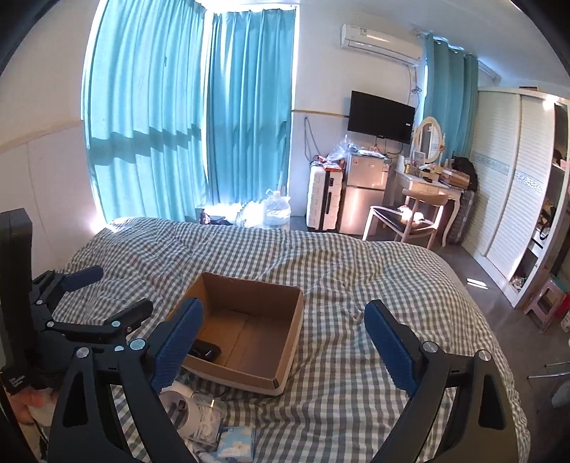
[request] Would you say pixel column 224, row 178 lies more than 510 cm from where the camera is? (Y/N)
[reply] N
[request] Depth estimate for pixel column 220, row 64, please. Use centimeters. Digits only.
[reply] 171.7
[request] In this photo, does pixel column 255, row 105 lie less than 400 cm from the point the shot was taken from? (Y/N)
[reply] Y
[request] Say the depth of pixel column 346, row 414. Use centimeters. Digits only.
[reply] 23.5
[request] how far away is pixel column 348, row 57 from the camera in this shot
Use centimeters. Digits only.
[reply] 159.6
